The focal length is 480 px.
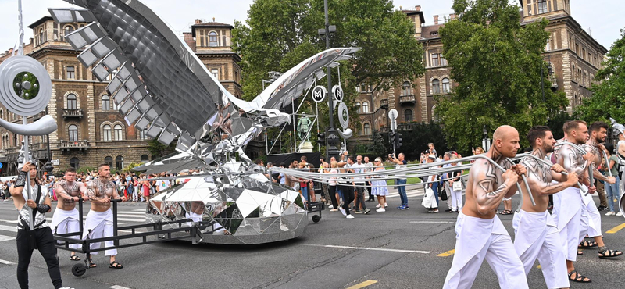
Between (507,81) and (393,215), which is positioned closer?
(393,215)

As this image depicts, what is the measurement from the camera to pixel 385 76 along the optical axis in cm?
4219

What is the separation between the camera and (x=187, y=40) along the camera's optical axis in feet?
218

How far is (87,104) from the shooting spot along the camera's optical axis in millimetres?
58281

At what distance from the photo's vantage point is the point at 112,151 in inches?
2339

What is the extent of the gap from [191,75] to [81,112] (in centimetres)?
5520

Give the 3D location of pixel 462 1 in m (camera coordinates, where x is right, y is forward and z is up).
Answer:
(12.83, 41.34, 12.22)

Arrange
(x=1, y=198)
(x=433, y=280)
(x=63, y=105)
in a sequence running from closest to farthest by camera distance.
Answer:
(x=433, y=280) < (x=1, y=198) < (x=63, y=105)

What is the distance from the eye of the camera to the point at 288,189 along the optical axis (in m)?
9.31

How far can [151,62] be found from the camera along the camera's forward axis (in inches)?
340

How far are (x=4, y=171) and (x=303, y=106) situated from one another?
159 ft

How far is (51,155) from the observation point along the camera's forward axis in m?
55.9

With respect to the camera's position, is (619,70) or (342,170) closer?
(342,170)

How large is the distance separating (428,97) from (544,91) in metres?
20.6

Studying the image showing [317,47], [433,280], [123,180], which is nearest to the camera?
[433,280]

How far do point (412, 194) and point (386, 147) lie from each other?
1306 inches

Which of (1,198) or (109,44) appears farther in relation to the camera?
(1,198)

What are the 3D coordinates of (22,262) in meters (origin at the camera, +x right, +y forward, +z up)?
(-3.66, 6.09, -1.49)

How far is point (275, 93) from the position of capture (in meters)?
10.1

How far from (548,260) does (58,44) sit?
6224cm

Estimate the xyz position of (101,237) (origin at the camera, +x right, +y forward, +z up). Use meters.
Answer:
(-3.59, 8.22, -1.58)

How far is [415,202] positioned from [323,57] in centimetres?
793

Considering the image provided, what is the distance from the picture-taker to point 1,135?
66.8m
